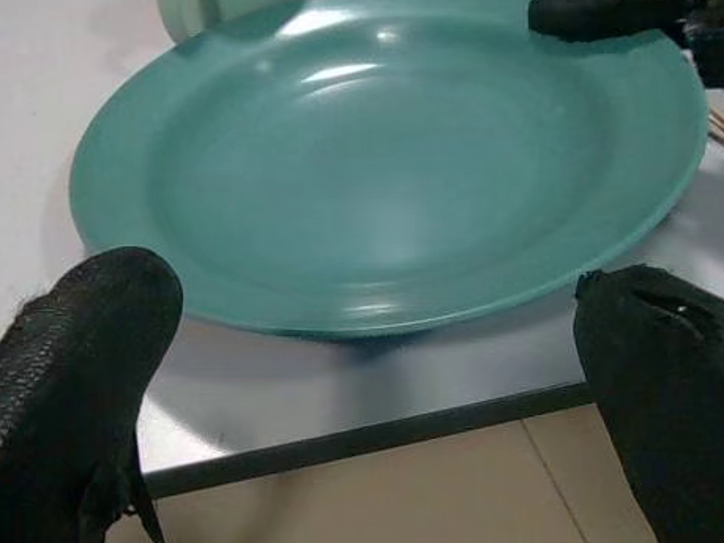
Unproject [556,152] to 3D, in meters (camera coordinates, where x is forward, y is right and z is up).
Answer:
(0.255, 0.076, 0.047)

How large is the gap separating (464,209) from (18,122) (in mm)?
231

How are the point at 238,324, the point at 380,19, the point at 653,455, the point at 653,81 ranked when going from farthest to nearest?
the point at 380,19
the point at 653,81
the point at 238,324
the point at 653,455

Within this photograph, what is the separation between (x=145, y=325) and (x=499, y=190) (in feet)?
0.606

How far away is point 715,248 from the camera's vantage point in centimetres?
24.0

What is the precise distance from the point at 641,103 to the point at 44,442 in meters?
0.238

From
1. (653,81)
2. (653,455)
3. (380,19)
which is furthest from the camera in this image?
(380,19)

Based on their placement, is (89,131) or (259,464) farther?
(89,131)

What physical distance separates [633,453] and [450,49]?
0.255 meters

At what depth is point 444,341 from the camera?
0.693 feet

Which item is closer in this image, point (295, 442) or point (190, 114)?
point (295, 442)

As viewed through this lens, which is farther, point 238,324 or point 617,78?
point 617,78

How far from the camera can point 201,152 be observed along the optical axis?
271mm

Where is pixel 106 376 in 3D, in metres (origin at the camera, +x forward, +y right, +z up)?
(0.073, -0.029, -0.012)

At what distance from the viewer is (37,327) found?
6.9 cm

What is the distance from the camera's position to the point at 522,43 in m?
0.291

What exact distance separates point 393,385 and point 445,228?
65 millimetres

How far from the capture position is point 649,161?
0.218 meters

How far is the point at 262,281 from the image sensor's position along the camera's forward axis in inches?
8.61

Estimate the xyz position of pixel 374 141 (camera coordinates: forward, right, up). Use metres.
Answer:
(0.277, 0.005, 0.056)

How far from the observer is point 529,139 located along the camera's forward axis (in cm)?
26.6

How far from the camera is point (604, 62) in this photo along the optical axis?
264 millimetres

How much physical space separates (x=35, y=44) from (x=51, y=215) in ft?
0.551
